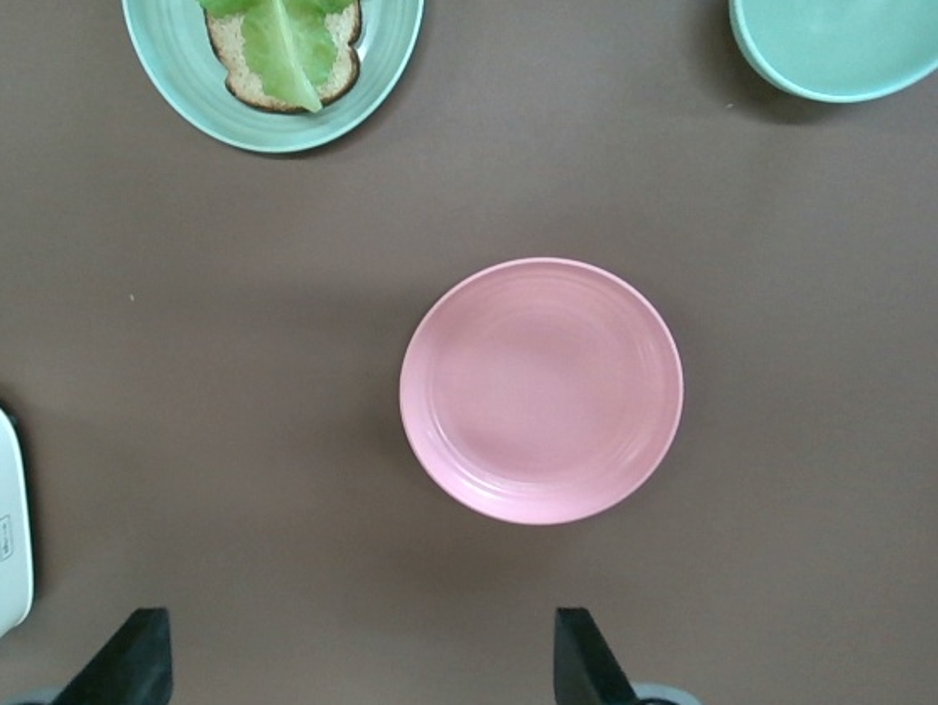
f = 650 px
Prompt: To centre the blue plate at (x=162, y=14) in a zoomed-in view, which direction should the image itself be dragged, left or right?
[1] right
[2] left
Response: 1

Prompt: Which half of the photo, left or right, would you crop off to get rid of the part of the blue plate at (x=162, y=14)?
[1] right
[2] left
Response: 2

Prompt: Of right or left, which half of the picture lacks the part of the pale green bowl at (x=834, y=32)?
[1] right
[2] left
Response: 2

